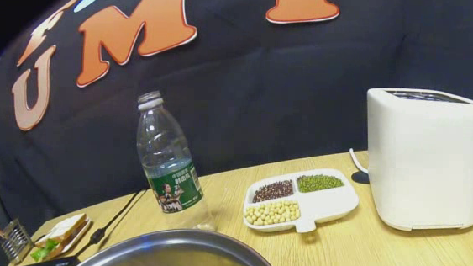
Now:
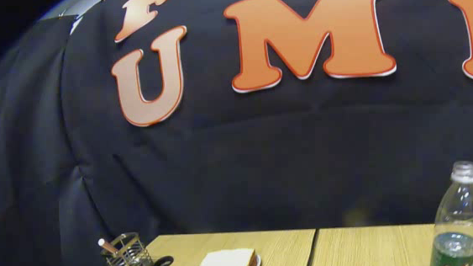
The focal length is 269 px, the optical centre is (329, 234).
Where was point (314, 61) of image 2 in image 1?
[131, 47]
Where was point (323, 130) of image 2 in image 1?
hidden
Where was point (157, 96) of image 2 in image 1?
[35, 103]
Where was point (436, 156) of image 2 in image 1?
[247, 102]
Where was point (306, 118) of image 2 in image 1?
[129, 95]
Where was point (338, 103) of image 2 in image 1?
[151, 77]
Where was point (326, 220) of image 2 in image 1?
hidden
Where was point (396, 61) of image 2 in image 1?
[198, 28]
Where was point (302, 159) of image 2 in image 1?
[130, 131]
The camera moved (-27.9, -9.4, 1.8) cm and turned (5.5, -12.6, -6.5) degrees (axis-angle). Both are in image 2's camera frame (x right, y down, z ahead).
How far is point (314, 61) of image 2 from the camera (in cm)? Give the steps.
Same point in image 1: (131, 47)
Lens distortion: too large to triangulate
Estimated depth ~ 44.4 cm
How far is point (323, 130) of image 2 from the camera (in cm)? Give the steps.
Same point in image 1: hidden, so can't triangulate
Estimated depth ~ 54.3 cm
